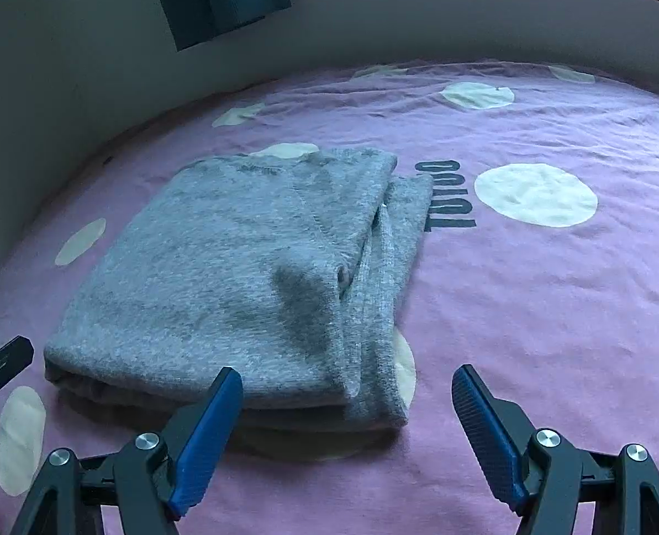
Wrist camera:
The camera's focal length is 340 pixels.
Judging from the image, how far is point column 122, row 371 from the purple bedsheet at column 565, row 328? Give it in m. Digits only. 0.232
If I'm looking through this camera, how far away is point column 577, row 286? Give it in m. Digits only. 0.166
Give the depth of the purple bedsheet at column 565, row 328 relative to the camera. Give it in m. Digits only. 0.146
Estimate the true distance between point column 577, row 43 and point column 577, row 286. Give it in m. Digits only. 0.716
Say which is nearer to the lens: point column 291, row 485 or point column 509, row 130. point column 291, row 485
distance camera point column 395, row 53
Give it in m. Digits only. 0.632
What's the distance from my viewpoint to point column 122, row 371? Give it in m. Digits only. 0.143
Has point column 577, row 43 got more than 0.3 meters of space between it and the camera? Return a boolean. True
